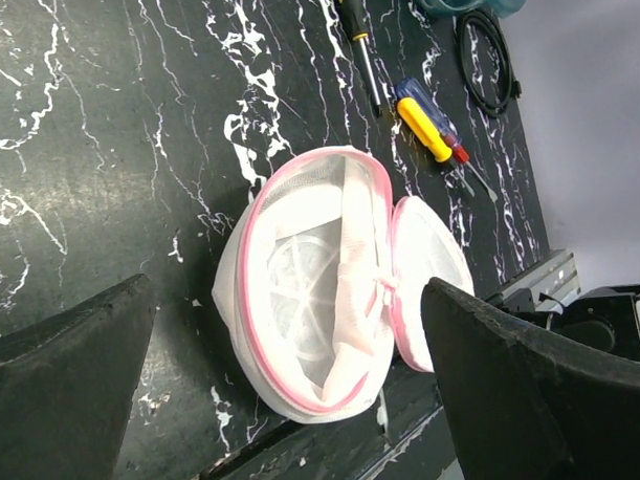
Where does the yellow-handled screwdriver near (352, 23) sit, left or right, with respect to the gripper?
right
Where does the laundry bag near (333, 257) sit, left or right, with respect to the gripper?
right
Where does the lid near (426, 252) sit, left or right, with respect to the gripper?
right
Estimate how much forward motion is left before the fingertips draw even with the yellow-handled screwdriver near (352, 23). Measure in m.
0.324
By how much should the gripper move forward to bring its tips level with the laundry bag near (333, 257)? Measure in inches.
5.2
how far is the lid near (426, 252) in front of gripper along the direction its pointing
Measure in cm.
19.0
